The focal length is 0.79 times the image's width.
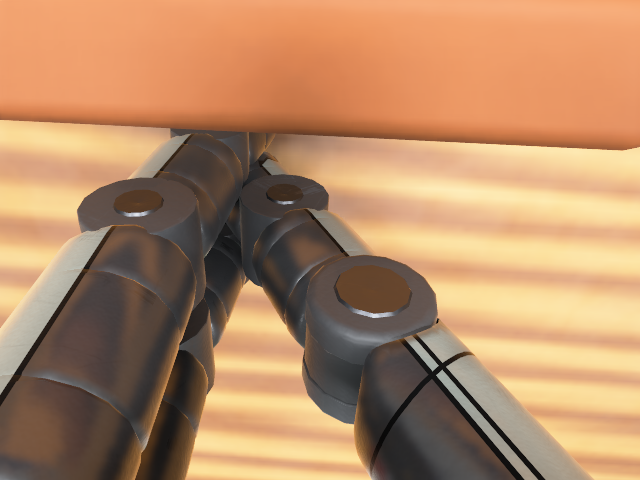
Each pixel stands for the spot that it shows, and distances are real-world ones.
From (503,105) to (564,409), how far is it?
18.6 cm

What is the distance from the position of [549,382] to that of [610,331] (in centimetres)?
3.1

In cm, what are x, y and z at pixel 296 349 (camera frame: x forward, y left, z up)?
(18.5, 0.9, -4.0)

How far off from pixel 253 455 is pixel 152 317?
0.184 metres

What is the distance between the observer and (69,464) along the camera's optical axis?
4.5cm

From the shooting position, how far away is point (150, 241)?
70 mm

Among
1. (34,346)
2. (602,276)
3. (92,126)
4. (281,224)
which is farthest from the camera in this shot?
(602,276)

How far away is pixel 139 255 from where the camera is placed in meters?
0.067

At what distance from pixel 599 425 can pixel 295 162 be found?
16.8cm

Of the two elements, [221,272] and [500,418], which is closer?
[500,418]

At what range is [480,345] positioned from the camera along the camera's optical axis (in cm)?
18.2

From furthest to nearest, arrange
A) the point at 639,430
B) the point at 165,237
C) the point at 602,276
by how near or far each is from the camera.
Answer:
the point at 639,430 → the point at 602,276 → the point at 165,237

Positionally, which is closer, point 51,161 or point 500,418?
point 500,418

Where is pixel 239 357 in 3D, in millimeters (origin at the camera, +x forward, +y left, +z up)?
(189, 30, -44)

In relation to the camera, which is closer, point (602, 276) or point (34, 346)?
point (34, 346)

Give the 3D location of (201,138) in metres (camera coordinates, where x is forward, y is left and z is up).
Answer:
(0.097, 0.023, 0.019)

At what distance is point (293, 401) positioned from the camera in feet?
0.664

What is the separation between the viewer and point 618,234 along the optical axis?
0.153m

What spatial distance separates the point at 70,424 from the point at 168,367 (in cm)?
1.7

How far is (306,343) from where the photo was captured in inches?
3.28

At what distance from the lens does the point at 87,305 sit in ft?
0.188

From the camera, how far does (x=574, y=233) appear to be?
15.4cm

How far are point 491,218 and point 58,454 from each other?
0.133 m
